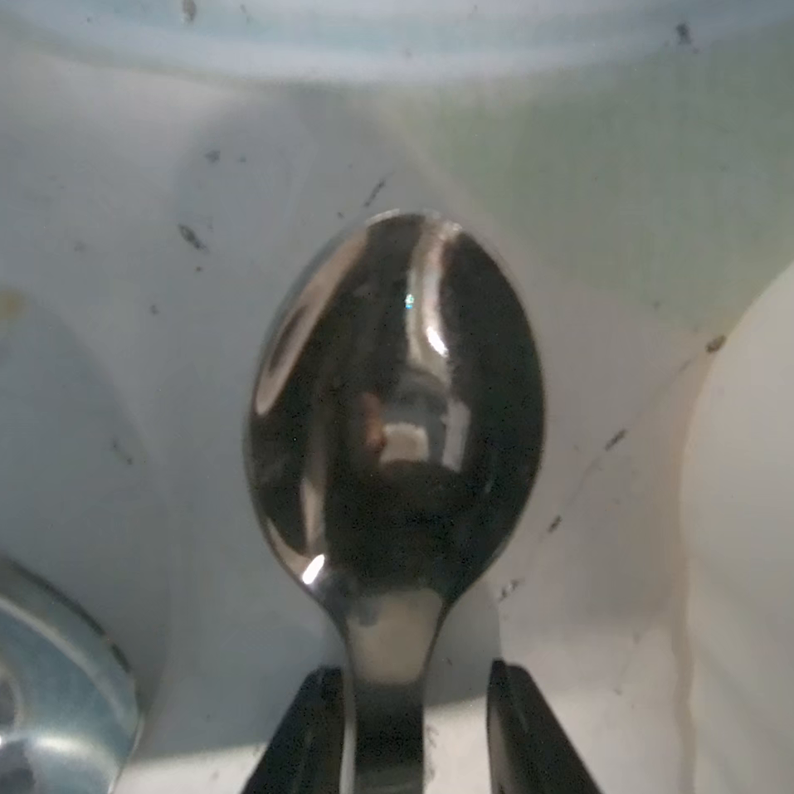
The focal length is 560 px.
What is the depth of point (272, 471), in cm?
8.4
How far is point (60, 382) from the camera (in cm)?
8.3
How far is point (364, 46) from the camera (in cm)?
8.0
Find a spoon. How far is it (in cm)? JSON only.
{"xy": [396, 406], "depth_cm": 8.2}
